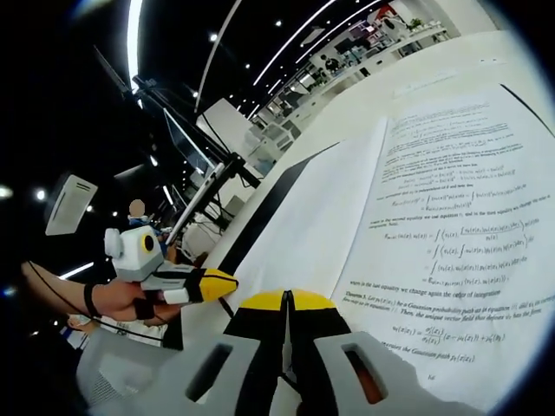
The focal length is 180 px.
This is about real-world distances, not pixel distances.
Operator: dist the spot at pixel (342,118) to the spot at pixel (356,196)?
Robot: Around 349 millimetres, point to point.
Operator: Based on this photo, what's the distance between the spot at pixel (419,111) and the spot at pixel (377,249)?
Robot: Best guess: 186 millimetres.
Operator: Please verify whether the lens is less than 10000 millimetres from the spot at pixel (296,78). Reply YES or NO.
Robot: YES.
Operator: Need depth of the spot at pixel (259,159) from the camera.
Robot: Approximately 4140 millimetres.
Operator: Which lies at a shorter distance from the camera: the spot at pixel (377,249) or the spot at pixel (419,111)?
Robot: Should be the spot at pixel (377,249).
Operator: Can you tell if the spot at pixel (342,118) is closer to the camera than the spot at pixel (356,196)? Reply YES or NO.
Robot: NO.
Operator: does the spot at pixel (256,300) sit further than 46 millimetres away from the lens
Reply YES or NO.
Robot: YES.
